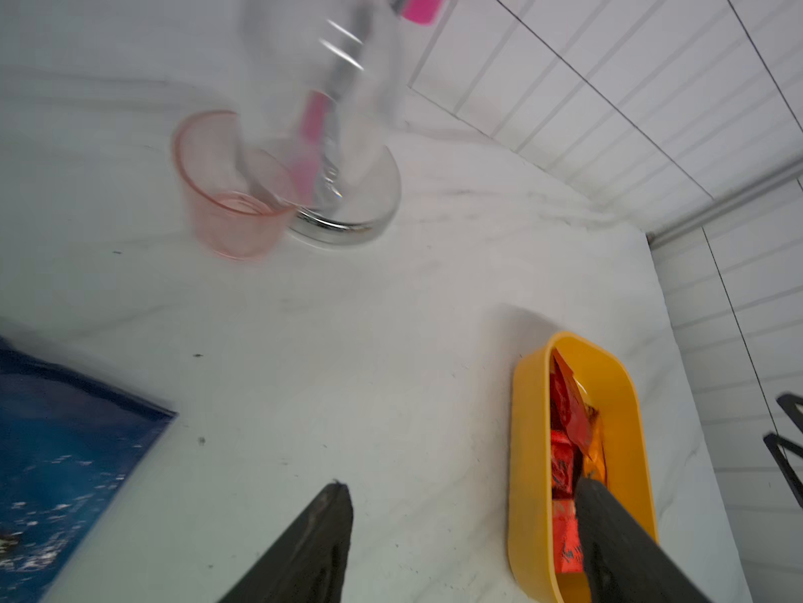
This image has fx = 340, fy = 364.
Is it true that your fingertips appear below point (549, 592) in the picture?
no
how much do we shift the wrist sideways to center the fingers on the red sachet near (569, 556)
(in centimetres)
12.2 cm right
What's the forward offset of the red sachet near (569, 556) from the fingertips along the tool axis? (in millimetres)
122 mm
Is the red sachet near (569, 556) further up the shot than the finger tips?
no
